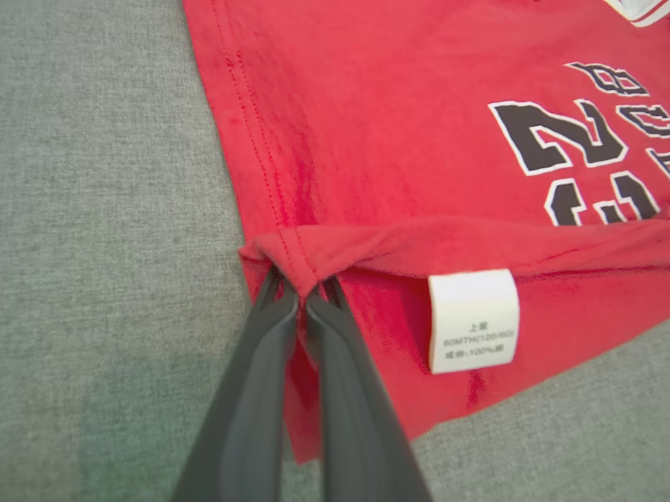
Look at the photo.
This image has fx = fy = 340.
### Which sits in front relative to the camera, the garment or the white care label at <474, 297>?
I'd say the white care label.

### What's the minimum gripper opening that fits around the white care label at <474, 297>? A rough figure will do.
About 3 cm across.

